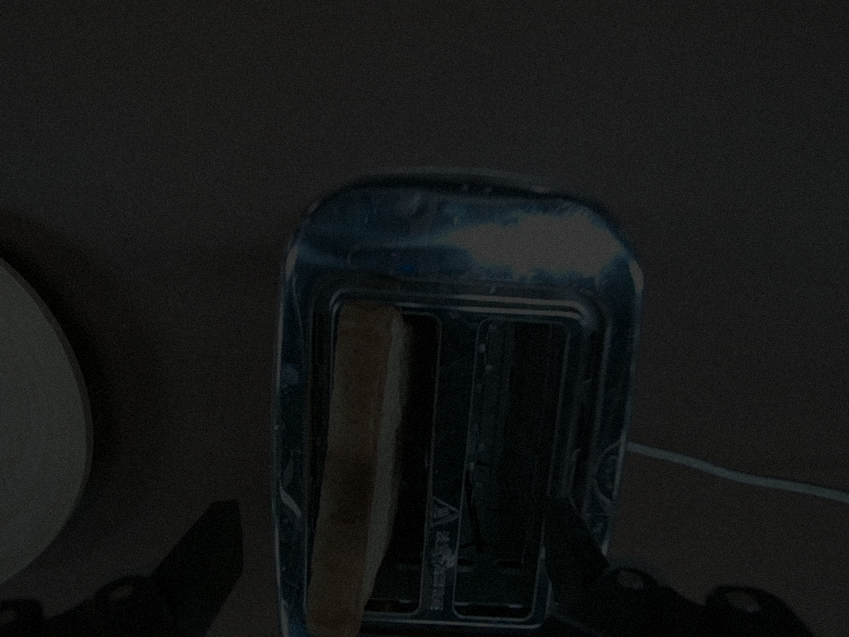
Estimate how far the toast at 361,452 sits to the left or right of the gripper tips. left 1.2 cm
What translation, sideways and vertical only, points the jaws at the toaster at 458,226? right 2.3 cm, up 9.1 cm
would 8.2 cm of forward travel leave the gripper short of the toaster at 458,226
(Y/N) N
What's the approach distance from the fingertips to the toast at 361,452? 1.5 cm
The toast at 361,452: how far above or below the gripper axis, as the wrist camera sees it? up 1.2 cm
